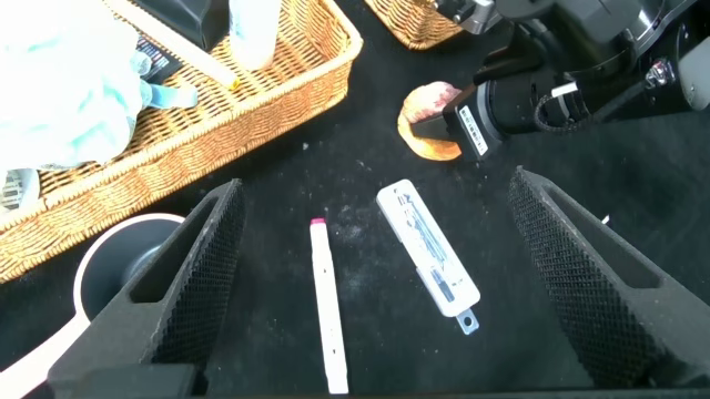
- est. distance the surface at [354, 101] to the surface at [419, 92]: 71 mm
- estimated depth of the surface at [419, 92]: 343 mm
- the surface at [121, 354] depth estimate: 64 mm
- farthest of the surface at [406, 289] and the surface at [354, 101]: the surface at [354, 101]
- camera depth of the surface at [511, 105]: 261 mm
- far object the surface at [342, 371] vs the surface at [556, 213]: the surface at [342, 371]
